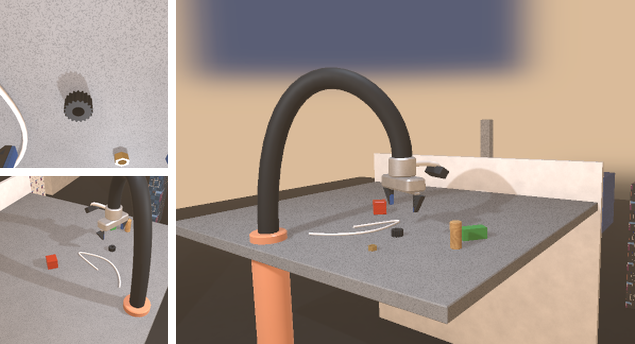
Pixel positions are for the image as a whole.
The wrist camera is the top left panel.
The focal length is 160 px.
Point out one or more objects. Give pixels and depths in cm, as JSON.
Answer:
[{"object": "nut", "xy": [121, 156], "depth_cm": 22.9}, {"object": "gear", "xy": [78, 102], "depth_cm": 16.1}]

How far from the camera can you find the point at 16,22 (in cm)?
13.5

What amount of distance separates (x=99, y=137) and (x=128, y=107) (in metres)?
0.063

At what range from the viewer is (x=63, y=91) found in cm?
17.4

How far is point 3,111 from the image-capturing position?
0.622 feet

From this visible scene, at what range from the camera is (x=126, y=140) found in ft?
0.726

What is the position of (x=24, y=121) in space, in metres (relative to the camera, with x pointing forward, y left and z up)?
(0.196, 0.074, -0.047)

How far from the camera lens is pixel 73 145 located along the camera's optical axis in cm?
22.6

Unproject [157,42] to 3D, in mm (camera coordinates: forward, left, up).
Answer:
(147, -65, 36)

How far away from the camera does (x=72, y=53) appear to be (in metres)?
0.151

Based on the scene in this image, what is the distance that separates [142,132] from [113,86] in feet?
0.281

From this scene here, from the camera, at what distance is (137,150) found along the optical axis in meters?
0.234

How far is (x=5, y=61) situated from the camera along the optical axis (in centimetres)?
15.4
